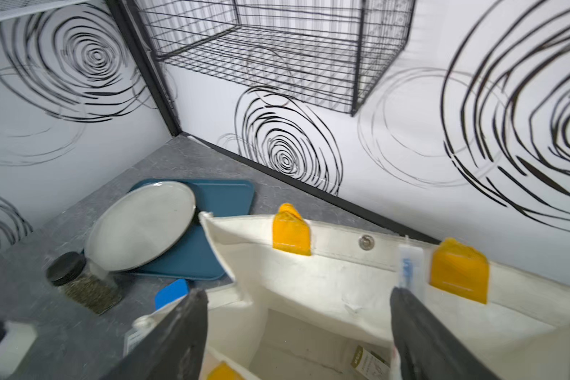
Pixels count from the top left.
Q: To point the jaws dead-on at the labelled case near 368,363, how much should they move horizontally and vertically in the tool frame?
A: 84 mm to the right and 250 mm down
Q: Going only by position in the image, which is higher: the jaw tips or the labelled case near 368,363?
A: the jaw tips
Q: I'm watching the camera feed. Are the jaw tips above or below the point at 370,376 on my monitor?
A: above
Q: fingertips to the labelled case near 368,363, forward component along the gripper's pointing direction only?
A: 101 mm
